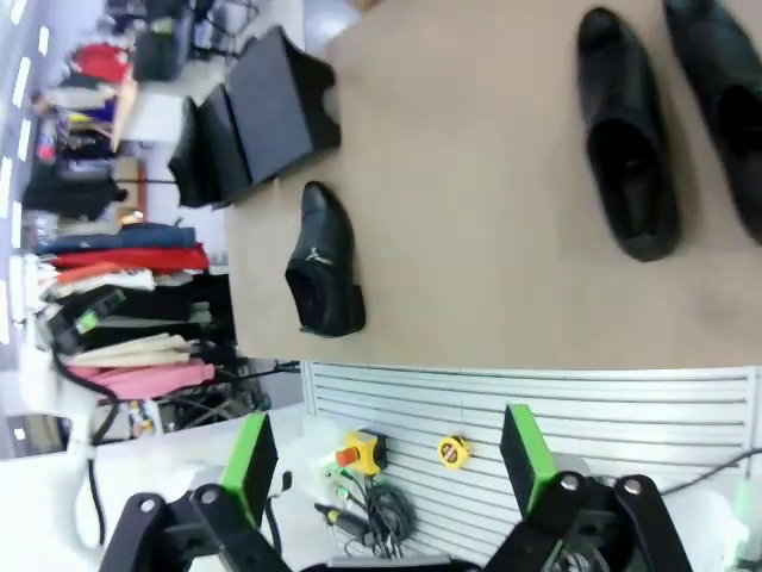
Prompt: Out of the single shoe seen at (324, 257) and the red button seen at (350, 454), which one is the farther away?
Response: the red button

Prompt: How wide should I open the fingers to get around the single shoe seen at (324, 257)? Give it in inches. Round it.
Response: 4 inches

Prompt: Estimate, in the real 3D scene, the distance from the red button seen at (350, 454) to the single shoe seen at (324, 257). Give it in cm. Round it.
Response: 44 centimeters

